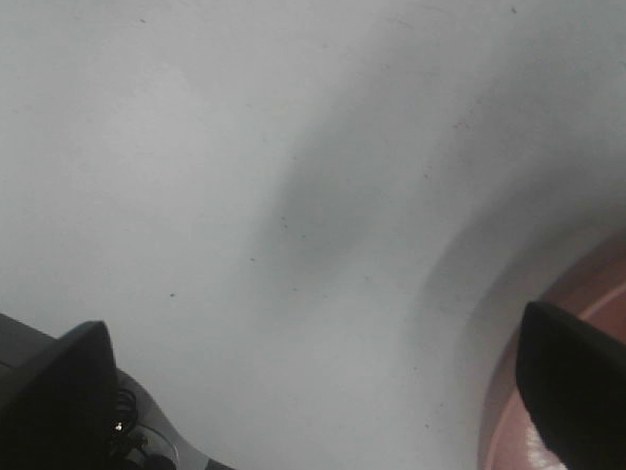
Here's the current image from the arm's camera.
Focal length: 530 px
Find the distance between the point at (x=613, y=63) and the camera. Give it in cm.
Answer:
19 cm.
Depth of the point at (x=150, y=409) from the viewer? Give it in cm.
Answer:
23 cm.
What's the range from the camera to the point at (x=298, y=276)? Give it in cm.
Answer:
21 cm.
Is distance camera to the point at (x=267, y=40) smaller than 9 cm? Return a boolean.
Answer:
False
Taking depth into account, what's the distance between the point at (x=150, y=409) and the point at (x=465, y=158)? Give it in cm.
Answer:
17 cm.
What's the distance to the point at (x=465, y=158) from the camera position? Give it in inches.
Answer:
8 in.
